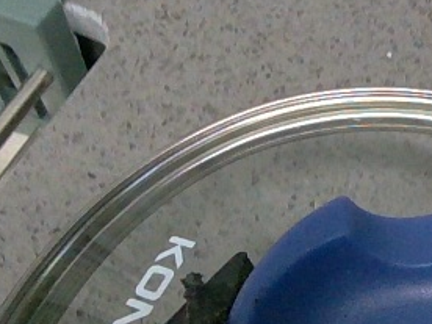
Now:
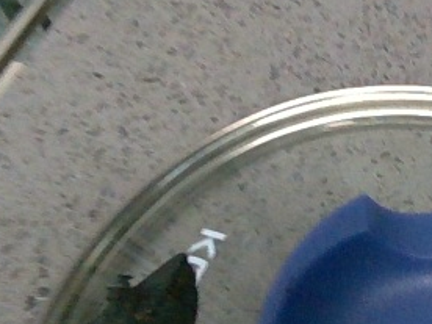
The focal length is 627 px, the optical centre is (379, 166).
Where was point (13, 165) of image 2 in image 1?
[8, 262]
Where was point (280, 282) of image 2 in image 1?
moved
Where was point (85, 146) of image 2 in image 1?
hidden
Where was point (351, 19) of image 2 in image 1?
hidden
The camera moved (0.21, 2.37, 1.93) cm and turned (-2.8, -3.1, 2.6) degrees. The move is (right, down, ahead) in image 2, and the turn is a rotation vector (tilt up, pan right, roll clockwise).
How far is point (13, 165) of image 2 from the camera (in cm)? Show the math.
Same point in image 1: (8, 262)
Lens distortion: too large to triangulate
Depth: about 16.5 cm
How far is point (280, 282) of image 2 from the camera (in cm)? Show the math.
Same point in image 1: it moved, so can't triangulate
Depth: about 9.1 cm
